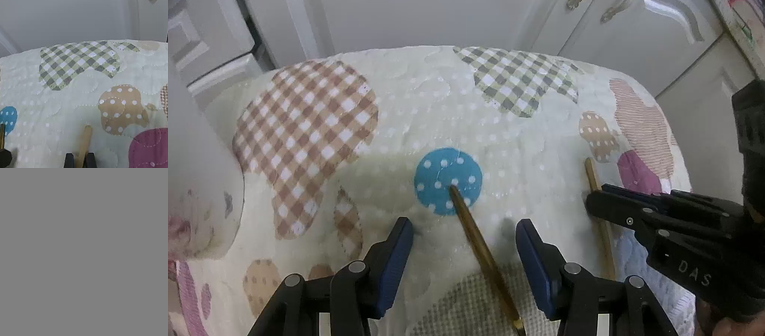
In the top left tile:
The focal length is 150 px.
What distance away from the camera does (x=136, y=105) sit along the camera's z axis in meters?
0.130

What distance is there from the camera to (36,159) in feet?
0.409

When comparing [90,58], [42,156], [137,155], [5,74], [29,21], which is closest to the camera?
[137,155]

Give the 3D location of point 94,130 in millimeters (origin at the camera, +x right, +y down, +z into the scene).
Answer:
(10, 42, 127)

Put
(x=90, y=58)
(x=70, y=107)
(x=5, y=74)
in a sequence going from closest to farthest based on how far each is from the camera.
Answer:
1. (x=70, y=107)
2. (x=90, y=58)
3. (x=5, y=74)

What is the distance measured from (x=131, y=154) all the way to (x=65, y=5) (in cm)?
25.5

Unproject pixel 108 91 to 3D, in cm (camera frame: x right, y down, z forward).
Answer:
(2.4, 0.7, 14.5)

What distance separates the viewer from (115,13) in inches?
9.68

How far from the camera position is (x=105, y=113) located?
134 millimetres

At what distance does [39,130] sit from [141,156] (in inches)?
4.03

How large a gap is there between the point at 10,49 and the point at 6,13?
12.3 cm

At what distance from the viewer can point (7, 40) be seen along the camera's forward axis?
33.0 centimetres

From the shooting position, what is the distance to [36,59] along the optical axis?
0.206m

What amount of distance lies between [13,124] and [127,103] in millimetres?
129

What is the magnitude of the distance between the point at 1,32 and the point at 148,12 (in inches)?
12.45

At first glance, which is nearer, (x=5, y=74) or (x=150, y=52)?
(x=150, y=52)

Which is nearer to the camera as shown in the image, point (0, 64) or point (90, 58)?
point (90, 58)

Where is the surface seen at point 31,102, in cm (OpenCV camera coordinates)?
(-6.2, 2.0, 16.5)

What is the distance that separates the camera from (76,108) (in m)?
0.144

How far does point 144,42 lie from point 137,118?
10.0 centimetres

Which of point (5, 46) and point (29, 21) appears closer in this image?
point (29, 21)

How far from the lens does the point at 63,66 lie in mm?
180

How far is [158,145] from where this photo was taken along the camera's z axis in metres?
0.105
